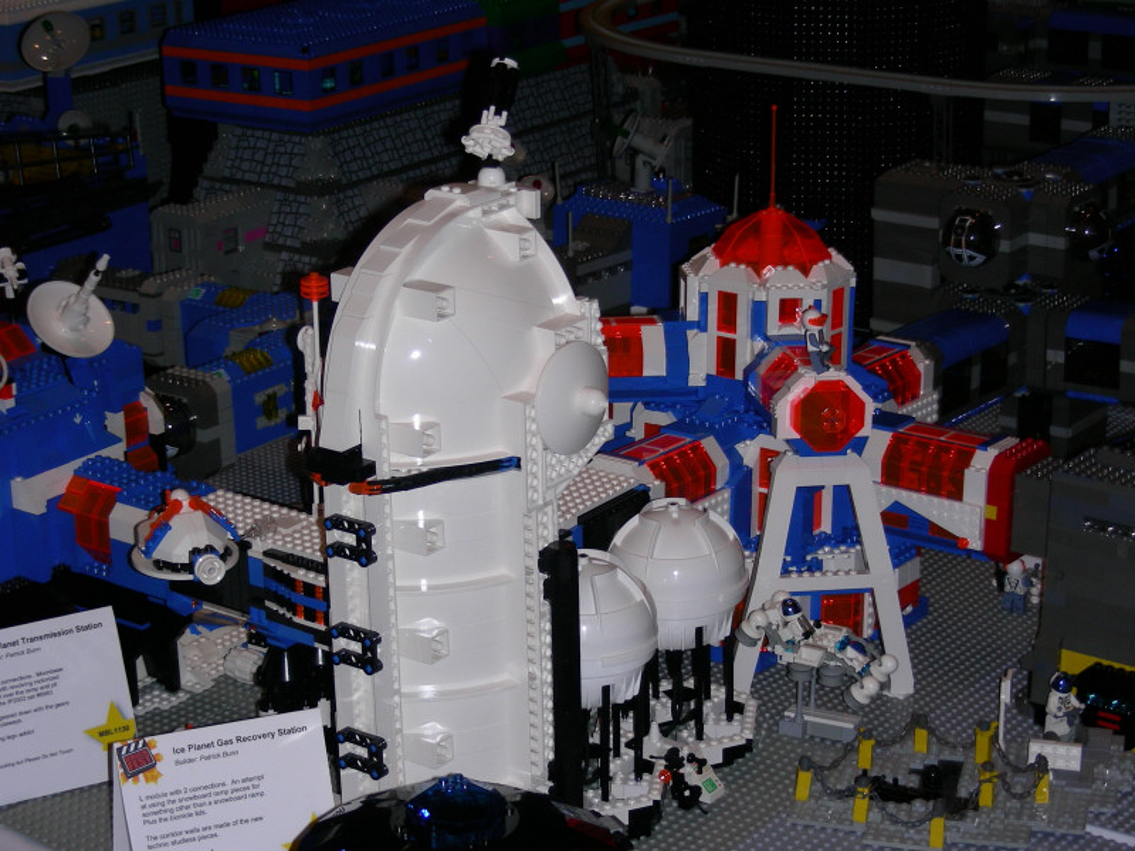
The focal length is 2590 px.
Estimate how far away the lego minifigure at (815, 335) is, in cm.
166.9
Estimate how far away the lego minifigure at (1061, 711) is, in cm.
167.3
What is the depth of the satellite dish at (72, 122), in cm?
235.0
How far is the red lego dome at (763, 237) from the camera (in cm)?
181.7
